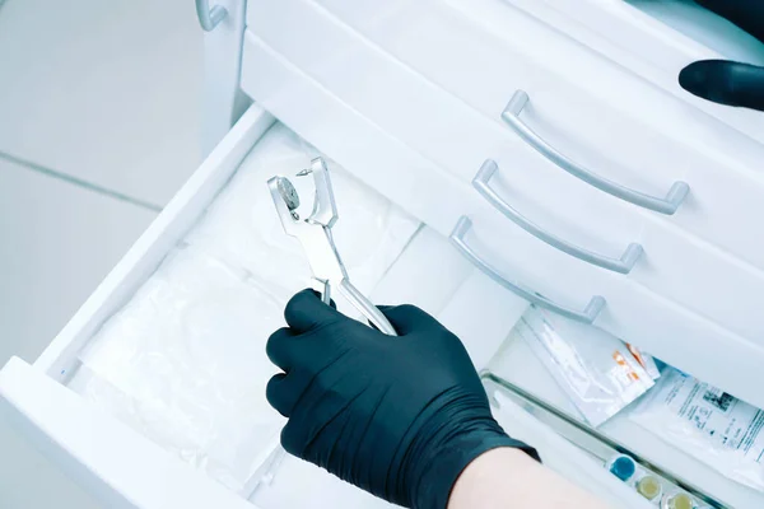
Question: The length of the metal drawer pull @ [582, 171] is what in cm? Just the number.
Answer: 12.3

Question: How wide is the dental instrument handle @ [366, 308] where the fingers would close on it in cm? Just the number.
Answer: 0.9

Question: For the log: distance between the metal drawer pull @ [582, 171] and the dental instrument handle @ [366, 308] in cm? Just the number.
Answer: 16.4

